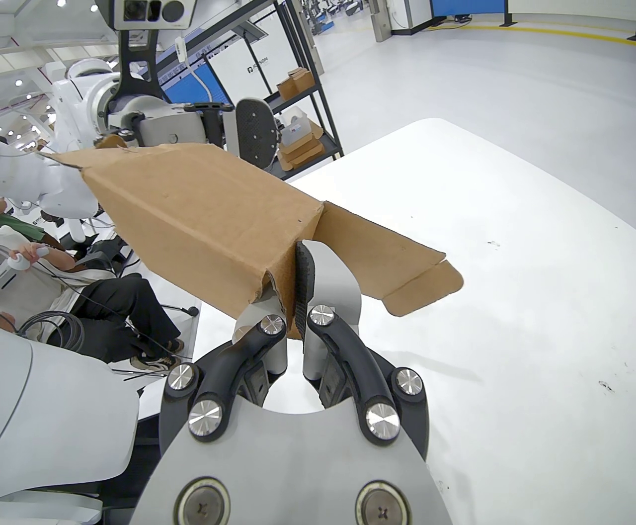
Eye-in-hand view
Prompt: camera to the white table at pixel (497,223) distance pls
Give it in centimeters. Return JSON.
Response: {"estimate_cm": 30.2}

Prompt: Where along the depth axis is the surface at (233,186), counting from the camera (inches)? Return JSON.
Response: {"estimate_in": 4.4}

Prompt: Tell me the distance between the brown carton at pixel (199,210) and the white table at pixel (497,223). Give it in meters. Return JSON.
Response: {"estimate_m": 0.360}

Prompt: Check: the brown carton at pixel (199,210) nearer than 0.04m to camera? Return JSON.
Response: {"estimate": false}

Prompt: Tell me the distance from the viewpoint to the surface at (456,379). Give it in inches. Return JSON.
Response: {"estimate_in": 8.7}

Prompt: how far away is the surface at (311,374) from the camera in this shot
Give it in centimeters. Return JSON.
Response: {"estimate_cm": 9.0}

